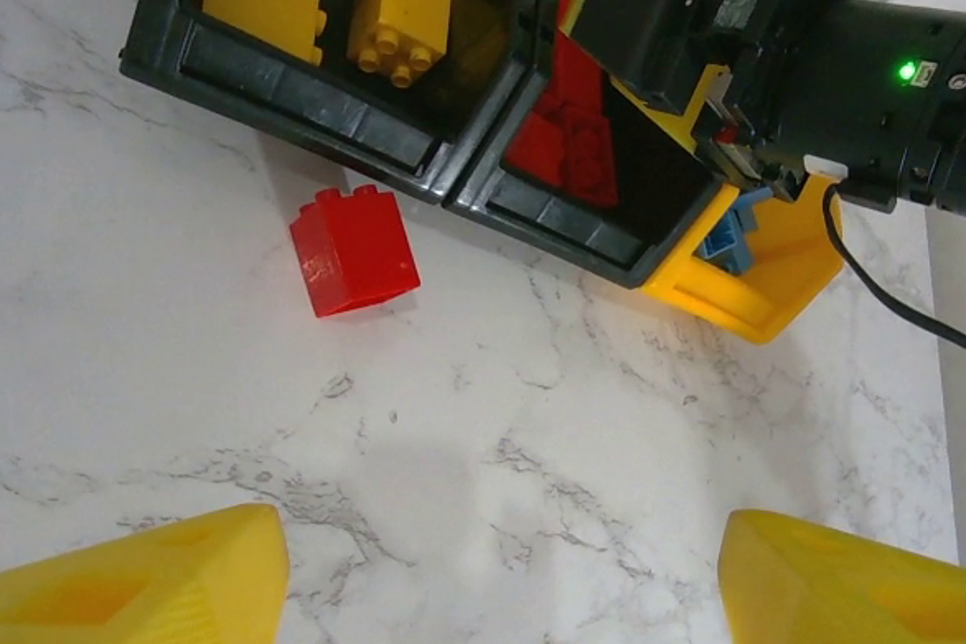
Viewed upside down, would the red lego seen at column 351, row 242 look lower in the photo than the yellow lego seen at column 398, row 33? -> no
From the camera's view, to which side is the yellow lego seen at column 398, row 33 displaced from the gripper, left or right? -> left
